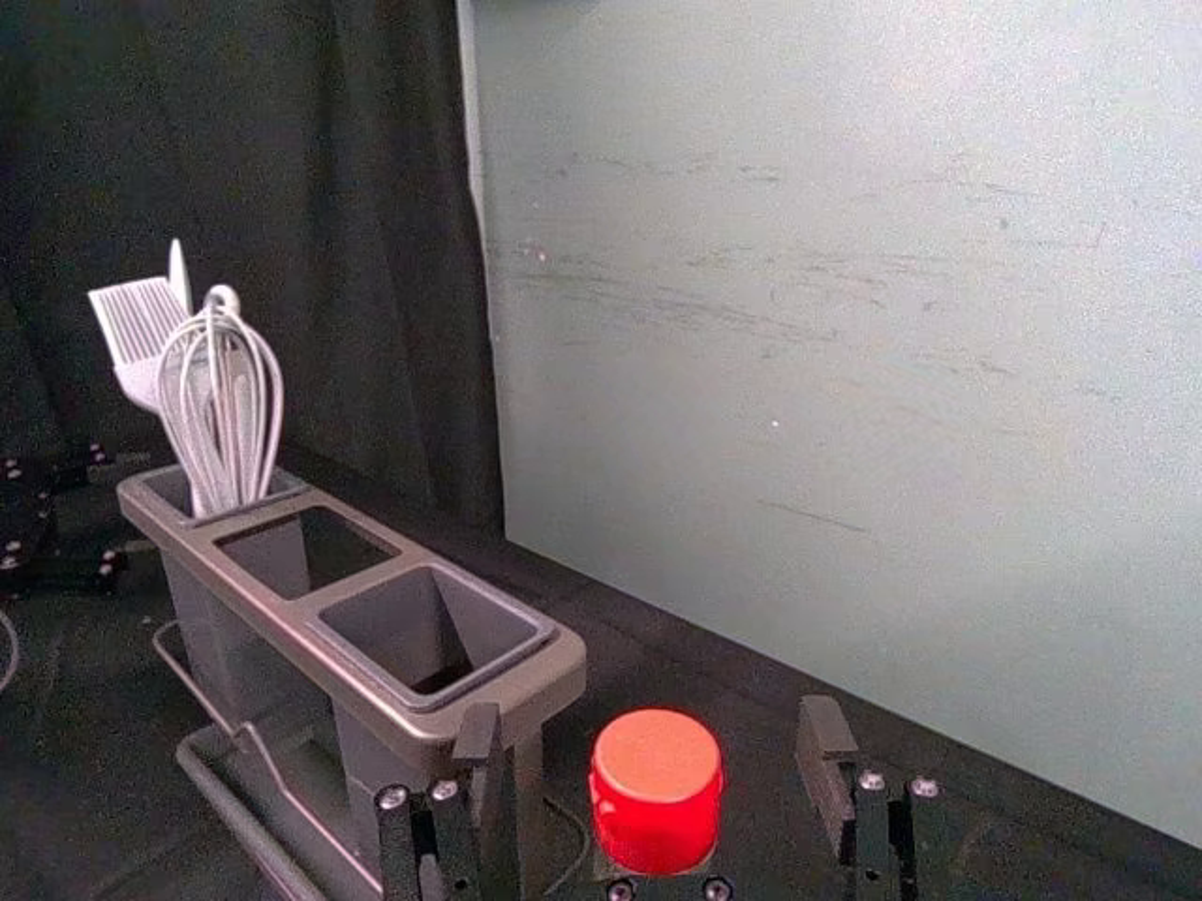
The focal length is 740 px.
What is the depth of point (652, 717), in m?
0.177
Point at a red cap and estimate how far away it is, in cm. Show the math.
Pixel: (658, 761)
Edge pixels: (590, 792), (720, 792)
Size in the image = 720 - 590 = 130 px
Actual size: about 2.9 cm
Distance from the camera = focal length * actual size / size in the image = 740 * 2.9 / 130 = 16.5 cm
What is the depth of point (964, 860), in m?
0.332
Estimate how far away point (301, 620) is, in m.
0.227
